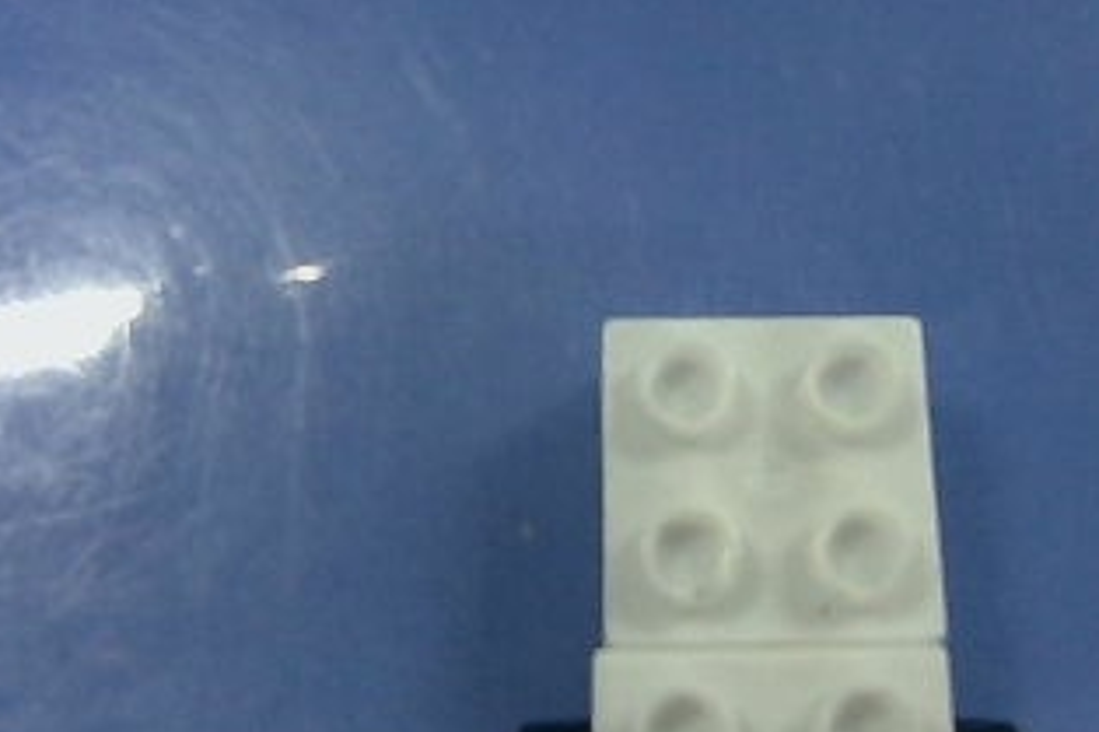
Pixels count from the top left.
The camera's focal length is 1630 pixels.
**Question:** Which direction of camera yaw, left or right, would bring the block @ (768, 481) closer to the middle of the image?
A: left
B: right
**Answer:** B

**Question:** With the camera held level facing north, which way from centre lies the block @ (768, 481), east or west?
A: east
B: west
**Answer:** A

